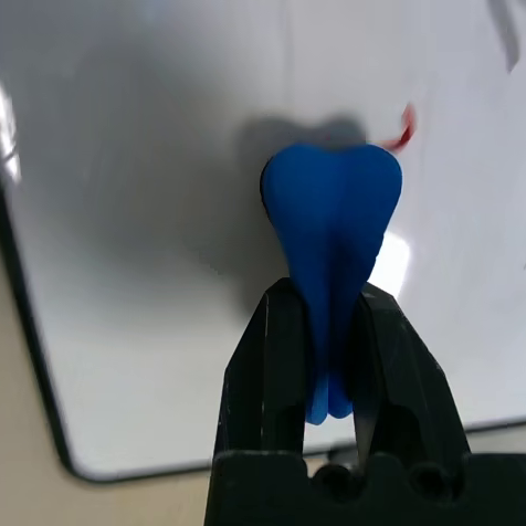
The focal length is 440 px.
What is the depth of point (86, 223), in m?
0.126
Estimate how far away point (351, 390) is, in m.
0.108
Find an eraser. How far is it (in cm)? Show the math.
Pixel: (329, 231)
Edge pixels: (331, 150), (331, 414)
Span in pixels = 414 - 150 = 264 px
Physical span ~ 6.8 cm
Distance = focal length * physical span / span in pixels = 440 * 6.8 / 264 = 11.3 cm
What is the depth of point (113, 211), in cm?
12.6
